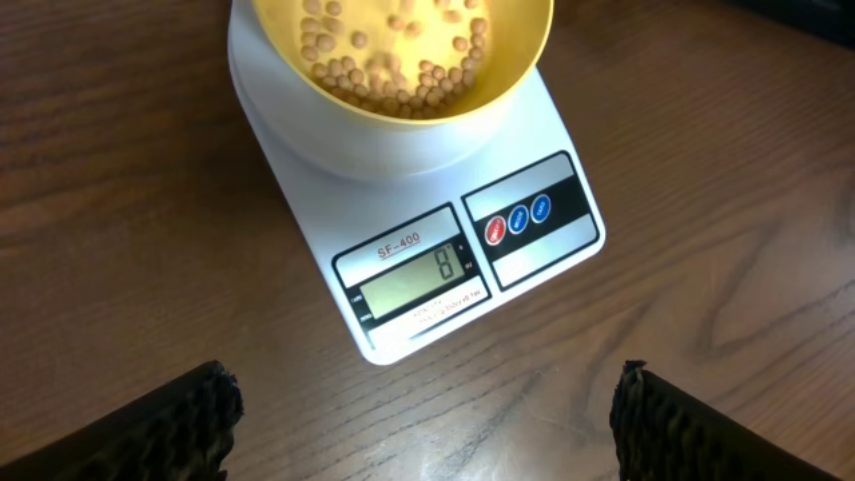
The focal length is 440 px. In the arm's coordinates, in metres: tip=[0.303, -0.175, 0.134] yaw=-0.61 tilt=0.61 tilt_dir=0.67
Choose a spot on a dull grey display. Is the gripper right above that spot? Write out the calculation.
Dull grey display: pixel (416, 283)
Where the gripper would land: (379, 339)
Offset right in the image ≈ 0.019 m
Offset up in the image ≈ 0.028 m
Image right, in the arm's axes = (cos(yaw), sin(yaw)) = (cos(-0.61), sin(-0.61)) = (0.820, -0.573)
Image up, in the arm's axes = (-sin(yaw), cos(yaw)) = (0.573, 0.820)
Move = offset right × image right + offset up × image up = 0.019 × (0.820, -0.573) + 0.028 × (0.573, 0.820) = (0.032, 0.012) m
New position = tip + move = (0.303, -0.175) + (0.032, 0.012) = (0.335, -0.163) m
Distance to move = √(0.032² + 0.012²) = 0.034 m
Lined up (within 0.02 m)? 0.034 ≥ 0.02, so no
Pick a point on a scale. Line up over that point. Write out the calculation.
Scale: pixel (321, 213)
Where the gripper would land: (379, 339)
Offset right in the image ≈ -0.030 m
Offset up in the image ≈ 0.062 m
Image right, in the arm's axes = (cos(yaw), sin(yaw)) = (cos(-0.61), sin(-0.61)) = (0.820, -0.573)
Image up, in the arm's axes = (-sin(yaw), cos(yaw)) = (0.573, 0.820)
Move = offset right × image right + offset up × image up = -0.030 × (0.820, -0.573) + 0.062 × (0.573, 0.820) = (0.011, 0.068) m
New position = tip + move = (0.303, -0.175) + (0.011, 0.068) = (0.314, -0.107) m
Distance to move = √(0.011² + 0.068²) = 0.069 m
Lined up before the move (within 0.02 m)? 0.069 ≥ 0.02, so no
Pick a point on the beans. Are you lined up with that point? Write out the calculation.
Beans: pixel (388, 67)
Where the gripper would land: (379, 339)
Offset right in the image ≈ -0.001 m
Offset up in the image ≈ 0.126 m
Image right, in the arm's axes = (cos(yaw), sin(yaw)) = (cos(-0.61), sin(-0.61)) = (0.820, -0.573)
Image up, in the arm's axes = (-sin(yaw), cos(yaw)) = (0.573, 0.820)
Move = offset right × image right + offset up × image up = -0.001 × (0.820, -0.573) + 0.126 × (0.573, 0.820) = (0.071, 0.104) m
New position = tip + move = (0.303, -0.175) + (0.071, 0.104) = (0.374, -0.071) m
Distance to move = √(0.071² + 0.104²) = 0.126 m
Lined up (within 0.02 m)? 0.126 ≥ 0.02, so no
